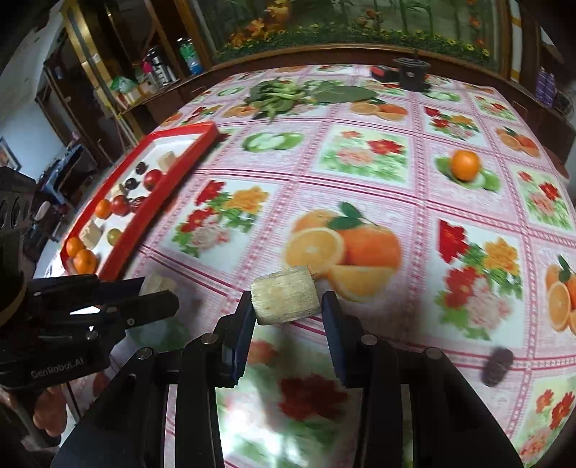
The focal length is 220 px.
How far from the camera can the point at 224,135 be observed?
30.9cm

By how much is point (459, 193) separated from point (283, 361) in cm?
20.9

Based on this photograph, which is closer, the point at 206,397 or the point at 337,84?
the point at 206,397

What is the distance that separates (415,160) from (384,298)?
6.10 inches

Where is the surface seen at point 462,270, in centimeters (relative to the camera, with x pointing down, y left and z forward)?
(2.2, -13.1, 12.6)

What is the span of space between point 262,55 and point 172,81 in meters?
0.822

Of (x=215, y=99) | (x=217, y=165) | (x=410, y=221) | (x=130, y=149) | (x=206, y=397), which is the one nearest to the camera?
(x=206, y=397)

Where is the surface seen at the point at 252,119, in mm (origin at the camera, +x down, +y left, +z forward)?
(-198, 55, 322)

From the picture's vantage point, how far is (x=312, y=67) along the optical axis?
1.419 feet

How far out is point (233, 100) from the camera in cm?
41.3

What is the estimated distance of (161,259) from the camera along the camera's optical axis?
0.196 meters

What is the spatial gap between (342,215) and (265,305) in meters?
0.104

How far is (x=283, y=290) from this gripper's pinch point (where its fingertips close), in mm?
24

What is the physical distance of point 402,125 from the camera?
0.765 ft

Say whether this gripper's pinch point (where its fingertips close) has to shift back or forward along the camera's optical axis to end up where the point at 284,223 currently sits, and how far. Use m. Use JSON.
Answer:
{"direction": "forward", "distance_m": 0.056}

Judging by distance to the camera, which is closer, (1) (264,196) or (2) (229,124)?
(1) (264,196)

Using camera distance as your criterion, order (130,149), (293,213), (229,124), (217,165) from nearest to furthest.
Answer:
(293,213)
(217,165)
(229,124)
(130,149)

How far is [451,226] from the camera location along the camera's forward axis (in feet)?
0.482

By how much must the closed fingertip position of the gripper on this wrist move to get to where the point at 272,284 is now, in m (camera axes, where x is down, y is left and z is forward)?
(-0.014, 0.008, -0.018)

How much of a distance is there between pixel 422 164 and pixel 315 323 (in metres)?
0.188

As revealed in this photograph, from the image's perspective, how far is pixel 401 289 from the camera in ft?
0.437

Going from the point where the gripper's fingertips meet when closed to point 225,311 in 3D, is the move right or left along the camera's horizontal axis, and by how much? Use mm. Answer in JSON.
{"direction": "left", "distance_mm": 45}

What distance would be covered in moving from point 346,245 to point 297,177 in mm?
90

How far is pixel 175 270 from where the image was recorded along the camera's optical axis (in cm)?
18.4

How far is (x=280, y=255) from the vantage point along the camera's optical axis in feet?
0.555

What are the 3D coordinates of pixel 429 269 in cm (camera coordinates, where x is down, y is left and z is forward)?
(2.1, -10.3, 13.5)

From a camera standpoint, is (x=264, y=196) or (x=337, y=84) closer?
(x=264, y=196)
